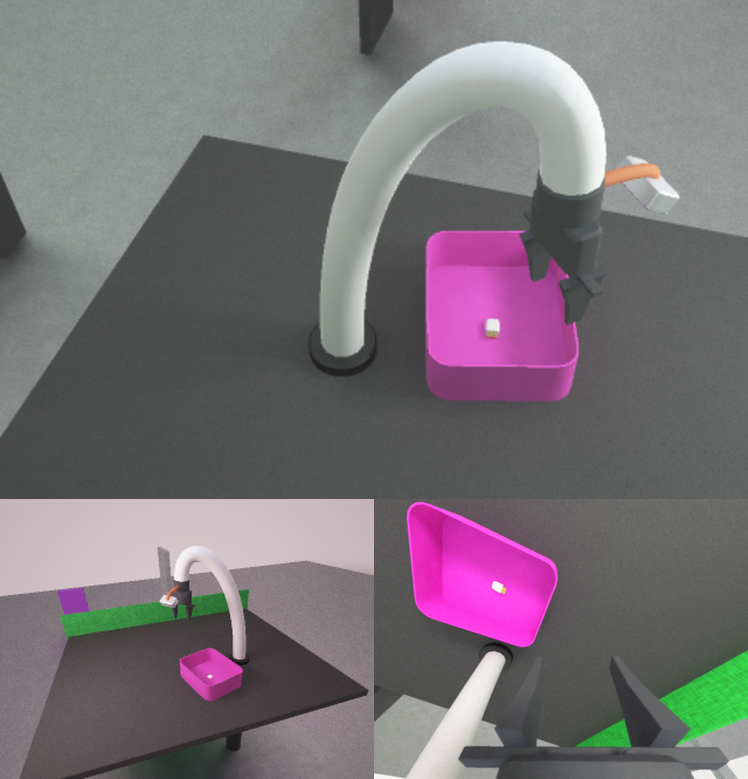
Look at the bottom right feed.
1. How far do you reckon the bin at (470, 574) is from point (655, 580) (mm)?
That's roughly 405 mm.
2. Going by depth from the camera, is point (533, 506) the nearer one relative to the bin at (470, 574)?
Yes.
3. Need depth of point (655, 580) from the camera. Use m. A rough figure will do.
Roughly 0.32 m from the viewpoint.
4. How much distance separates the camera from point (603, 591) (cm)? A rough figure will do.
33 cm from the camera.
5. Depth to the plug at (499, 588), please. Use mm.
Somewhere near 310 mm.
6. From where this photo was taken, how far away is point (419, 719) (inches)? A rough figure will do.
I'd say 65 in.
